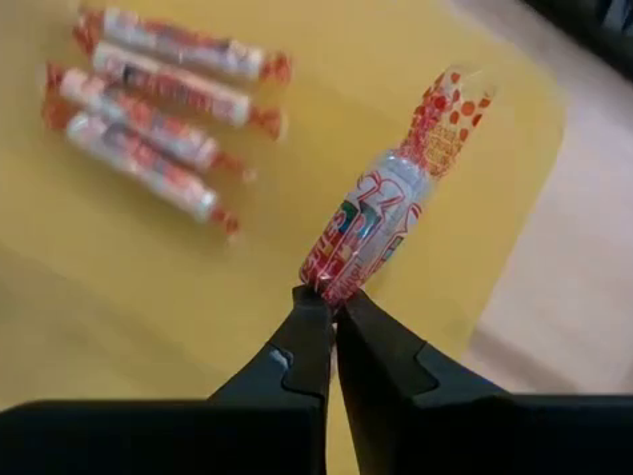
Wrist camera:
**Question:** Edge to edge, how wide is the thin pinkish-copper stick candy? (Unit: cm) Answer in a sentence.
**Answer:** The thin pinkish-copper stick candy has a width of 1.5 cm.

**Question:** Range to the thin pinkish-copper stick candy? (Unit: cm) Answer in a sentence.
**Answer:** Seen from the camera, the thin pinkish-copper stick candy lies at a depth of 9.9 cm.

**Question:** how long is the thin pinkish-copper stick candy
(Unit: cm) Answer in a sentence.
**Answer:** The longest visible dimension of the thin pinkish-copper stick candy is 6.2 cm.

